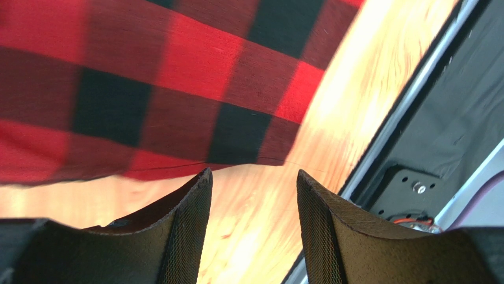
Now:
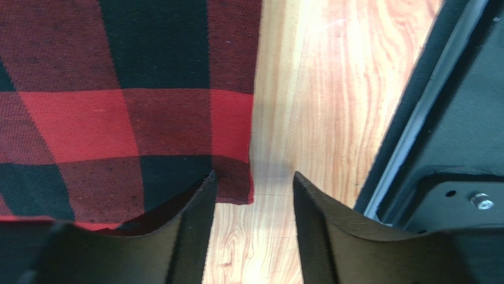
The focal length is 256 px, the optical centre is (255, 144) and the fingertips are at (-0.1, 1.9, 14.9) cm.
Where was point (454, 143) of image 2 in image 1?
[410, 144]
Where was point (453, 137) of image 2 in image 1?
[410, 140]
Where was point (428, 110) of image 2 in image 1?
[399, 119]
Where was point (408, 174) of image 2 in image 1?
[382, 162]
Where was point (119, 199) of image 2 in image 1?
[188, 137]
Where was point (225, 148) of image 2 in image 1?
[287, 109]
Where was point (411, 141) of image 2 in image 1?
[388, 138]
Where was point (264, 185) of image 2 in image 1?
[294, 153]
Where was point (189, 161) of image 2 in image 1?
[255, 117]
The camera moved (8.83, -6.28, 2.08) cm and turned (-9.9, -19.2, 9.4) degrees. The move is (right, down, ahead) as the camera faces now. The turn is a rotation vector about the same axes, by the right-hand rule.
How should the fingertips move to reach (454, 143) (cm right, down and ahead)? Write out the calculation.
In image 1: (410, 144)
Lens distortion: small
With the camera's turn undone = (410, 144) rotated by (9.9, 19.2, -9.4) degrees = (565, 47)
Shift in x = 565 - 454 = 111 px
Pixels from centre = 565 - 255 = 310 px
Depth = (focal length * move right - pixels from centre * move ahead) / shift = (256 * 8.83 - 310 * 2.08) / 111 = (2260.48 - 644.8) / 111 = 1615.68 / 111 = 14.6 cm
Right of the camera: about 11.5 cm
Down from the camera: about 0.0 cm
Offset = (right, down, depth) - fingertips = (11.5, 0.0, 14.6) - (-0.1, 1.9, 14.9) = (11.6, -1.9, -0.3) cm
If I closed now, would that point be between the fingertips? no
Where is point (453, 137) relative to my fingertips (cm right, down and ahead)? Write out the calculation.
In image 1: (410, 140)
Lens distortion: small
With the camera's turn undone = (410, 140) rotated by (9.9, 19.2, -9.4) degrees = (564, 41)
Shift in x = 564 - 453 = 111 px
Pixels from centre = 564 - 255 = 309 px
Depth = (focal length * move right - pixels from centre * move ahead) / shift = (256 * 8.83 - 309 * 2.08) / 111 = (2260.48 - 642.72) / 111 = 1617.76 / 111 = 14.6 cm
Right of the camera = (x - centre x) * depth / focal length = (453 - 255) * 14.6 / 256 = 11.3 cm
Down from the camera = (y - centre y) * depth / focal length = (137 - 144) * 14.6 / 256 = -0.4 cm
Offset = (right, down, depth) - fingertips = (11.3, -0.4, 14.6) - (-0.1, 1.9, 14.9) = (11.4, -2.3, -0.3) cm
If I closed now, would that point be between the fingertips? no
